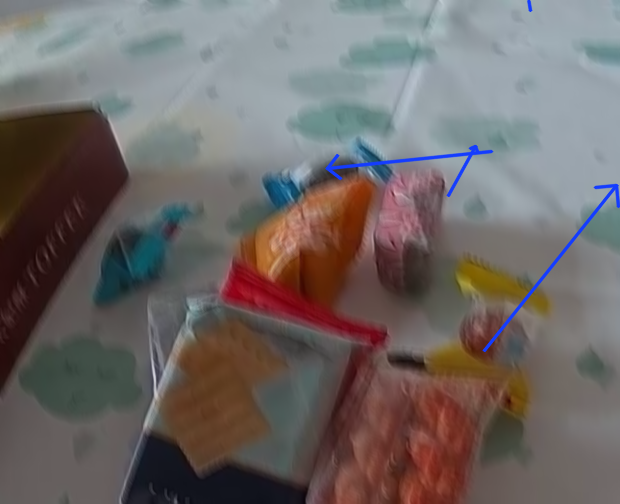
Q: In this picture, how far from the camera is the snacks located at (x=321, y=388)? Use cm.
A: 18.1 cm
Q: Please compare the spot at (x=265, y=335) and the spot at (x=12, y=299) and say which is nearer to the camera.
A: The spot at (x=265, y=335)
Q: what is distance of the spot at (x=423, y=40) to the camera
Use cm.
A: 44.5 cm
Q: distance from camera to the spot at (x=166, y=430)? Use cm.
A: 17.3 cm
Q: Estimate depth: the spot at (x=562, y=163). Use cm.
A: 31.0 cm
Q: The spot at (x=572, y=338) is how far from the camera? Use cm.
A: 22.7 cm
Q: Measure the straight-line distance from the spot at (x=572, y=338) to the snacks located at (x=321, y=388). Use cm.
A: 11.5 cm
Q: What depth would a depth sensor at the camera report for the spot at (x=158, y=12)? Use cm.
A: 60.5 cm
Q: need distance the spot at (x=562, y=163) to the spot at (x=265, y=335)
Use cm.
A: 21.3 cm
